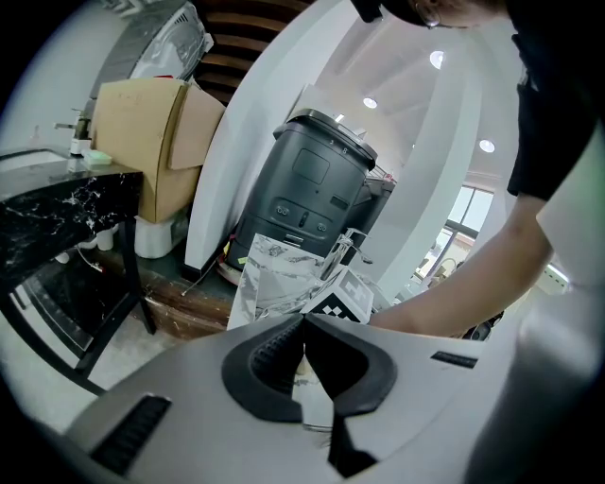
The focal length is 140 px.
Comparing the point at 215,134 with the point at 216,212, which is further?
the point at 216,212

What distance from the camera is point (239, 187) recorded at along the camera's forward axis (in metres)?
0.863

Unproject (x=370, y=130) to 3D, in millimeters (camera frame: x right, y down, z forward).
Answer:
(2323, -3887, 3890)

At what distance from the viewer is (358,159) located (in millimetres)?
657

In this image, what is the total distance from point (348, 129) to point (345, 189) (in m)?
0.292

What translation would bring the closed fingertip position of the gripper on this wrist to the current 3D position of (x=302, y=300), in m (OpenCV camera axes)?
(-0.009, 0.110, 0.288)

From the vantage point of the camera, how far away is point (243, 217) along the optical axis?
730 millimetres

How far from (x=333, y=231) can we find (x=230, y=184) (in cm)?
61.3

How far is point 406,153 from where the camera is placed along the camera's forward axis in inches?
160.31

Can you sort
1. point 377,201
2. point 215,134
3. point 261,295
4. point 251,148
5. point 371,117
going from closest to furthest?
point 261,295
point 215,134
point 251,148
point 377,201
point 371,117

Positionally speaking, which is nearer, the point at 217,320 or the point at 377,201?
the point at 217,320

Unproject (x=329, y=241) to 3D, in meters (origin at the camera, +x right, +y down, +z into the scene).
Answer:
(0.158, -0.014, 0.825)

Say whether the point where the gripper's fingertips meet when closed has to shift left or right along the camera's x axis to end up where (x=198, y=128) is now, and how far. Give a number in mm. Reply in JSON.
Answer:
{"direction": "left", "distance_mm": 352}

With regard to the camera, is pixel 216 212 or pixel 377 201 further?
pixel 377 201

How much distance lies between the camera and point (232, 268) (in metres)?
0.778

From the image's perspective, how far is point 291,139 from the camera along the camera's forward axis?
580 millimetres

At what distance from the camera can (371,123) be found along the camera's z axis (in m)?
3.760

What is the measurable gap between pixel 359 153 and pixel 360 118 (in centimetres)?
519.3

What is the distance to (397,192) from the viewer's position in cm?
63.0

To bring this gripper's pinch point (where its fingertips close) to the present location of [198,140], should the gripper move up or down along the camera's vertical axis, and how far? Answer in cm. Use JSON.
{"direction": "up", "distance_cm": 41.9}

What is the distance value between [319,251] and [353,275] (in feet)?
2.059

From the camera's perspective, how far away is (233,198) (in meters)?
0.843

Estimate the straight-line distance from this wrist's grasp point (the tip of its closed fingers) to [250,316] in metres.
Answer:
0.099

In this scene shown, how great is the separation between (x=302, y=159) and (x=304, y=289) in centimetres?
56.7

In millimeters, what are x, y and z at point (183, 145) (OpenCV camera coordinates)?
(-366, -306, 314)

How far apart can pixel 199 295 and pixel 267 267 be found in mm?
569

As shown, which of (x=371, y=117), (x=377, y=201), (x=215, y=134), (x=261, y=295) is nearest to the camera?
(x=261, y=295)
